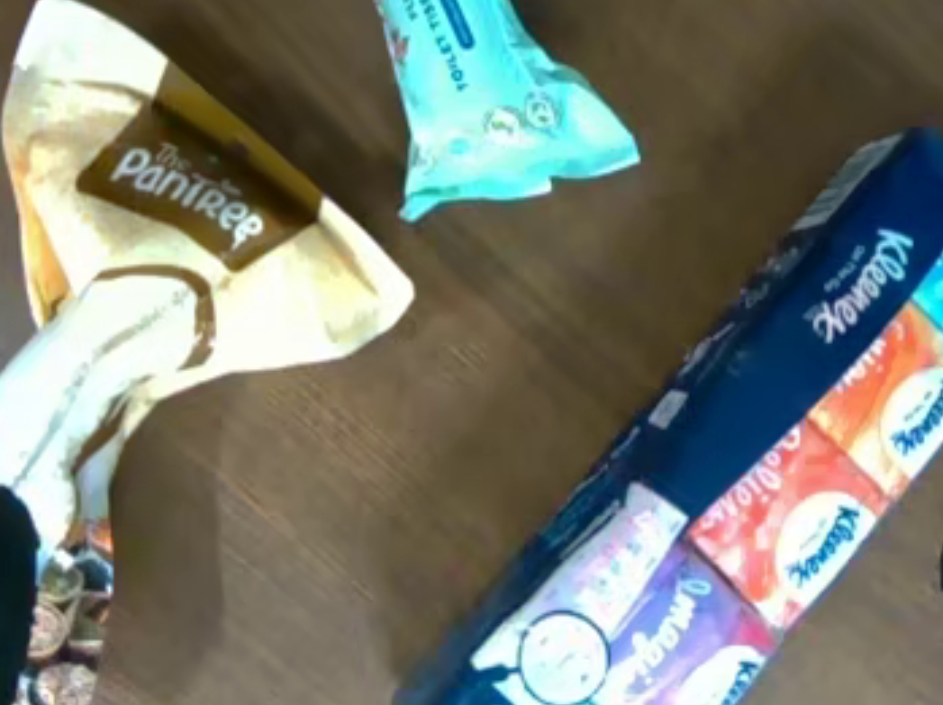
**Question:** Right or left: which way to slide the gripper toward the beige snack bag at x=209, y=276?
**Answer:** left

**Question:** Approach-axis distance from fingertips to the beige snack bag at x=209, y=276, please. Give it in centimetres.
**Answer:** 16.5 cm

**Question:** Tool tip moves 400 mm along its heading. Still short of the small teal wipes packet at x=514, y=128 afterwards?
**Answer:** no

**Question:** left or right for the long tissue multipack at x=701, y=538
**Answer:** right

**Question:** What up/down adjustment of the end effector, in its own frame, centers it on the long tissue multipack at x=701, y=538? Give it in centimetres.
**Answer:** down 12.9 cm

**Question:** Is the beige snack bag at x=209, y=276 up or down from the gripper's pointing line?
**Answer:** down

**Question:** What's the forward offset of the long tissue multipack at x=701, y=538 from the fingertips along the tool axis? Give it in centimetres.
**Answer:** 12.6 cm

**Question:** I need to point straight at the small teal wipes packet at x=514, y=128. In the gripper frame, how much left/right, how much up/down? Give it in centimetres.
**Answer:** left 0.3 cm / down 2.4 cm

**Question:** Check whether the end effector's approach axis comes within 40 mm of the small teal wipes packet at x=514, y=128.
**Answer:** yes

